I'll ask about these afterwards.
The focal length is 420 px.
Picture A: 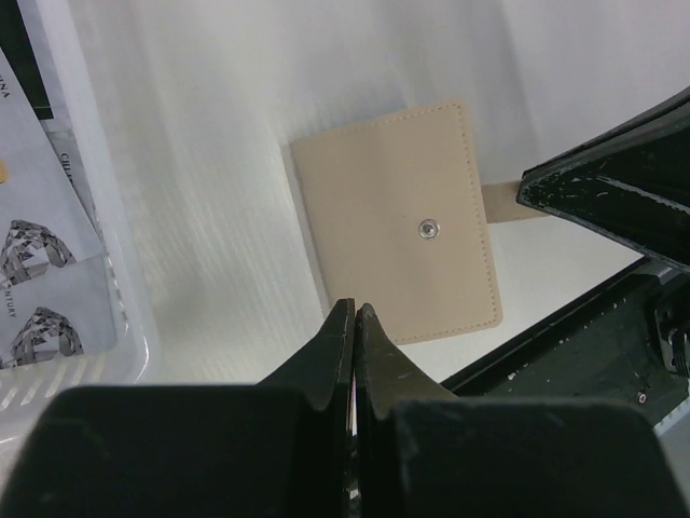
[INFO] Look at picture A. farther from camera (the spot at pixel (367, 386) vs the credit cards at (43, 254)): The credit cards at (43, 254)
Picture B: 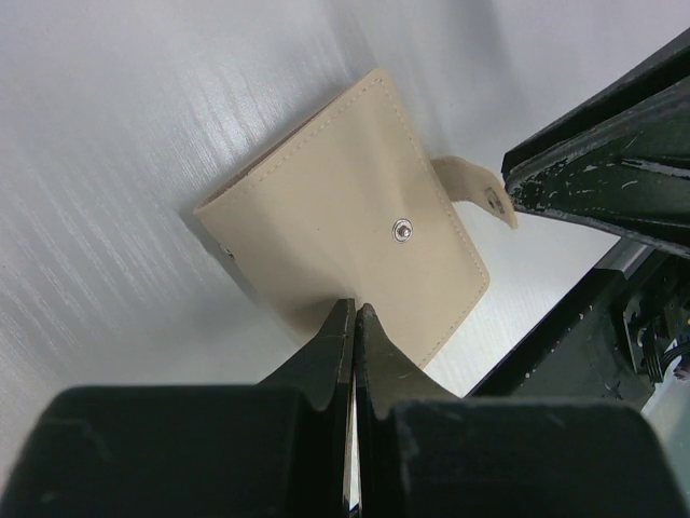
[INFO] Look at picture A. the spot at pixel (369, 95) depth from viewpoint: 21cm
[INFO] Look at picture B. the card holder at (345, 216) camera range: 14cm
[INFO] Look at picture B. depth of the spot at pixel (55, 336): 12cm
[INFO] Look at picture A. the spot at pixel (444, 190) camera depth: 18cm
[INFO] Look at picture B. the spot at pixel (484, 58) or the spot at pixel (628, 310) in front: The spot at pixel (484, 58)
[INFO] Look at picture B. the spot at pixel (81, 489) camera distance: 3cm
